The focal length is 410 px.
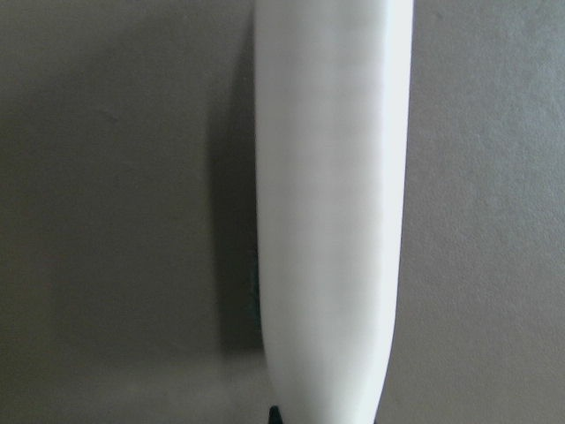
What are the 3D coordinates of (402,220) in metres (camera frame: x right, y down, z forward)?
(0.049, 0.004, 0.168)

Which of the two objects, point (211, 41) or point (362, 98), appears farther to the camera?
point (211, 41)

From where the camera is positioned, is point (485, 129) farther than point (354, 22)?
Yes

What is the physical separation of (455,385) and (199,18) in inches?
7.35

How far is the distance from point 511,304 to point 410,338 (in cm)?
4.6

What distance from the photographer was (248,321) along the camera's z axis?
0.17 m

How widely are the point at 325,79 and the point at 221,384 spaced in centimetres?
12.9

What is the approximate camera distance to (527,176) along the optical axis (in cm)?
17.1

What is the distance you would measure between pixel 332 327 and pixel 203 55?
0.12m

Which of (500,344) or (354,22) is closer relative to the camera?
(354,22)

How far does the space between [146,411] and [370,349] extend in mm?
105

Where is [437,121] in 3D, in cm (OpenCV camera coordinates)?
(6.3, -3.7, 16.8)

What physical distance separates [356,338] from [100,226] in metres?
0.11

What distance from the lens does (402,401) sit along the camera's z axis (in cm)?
17.5

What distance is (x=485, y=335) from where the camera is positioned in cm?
17.5

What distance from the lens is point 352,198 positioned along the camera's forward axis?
12.1cm

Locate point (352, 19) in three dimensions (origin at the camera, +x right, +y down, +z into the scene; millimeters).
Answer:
(20, -55, 118)

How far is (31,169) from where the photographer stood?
163 mm

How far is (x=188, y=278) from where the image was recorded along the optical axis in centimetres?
16.8

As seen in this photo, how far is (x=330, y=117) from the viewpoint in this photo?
0.12 metres

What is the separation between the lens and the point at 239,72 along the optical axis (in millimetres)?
164
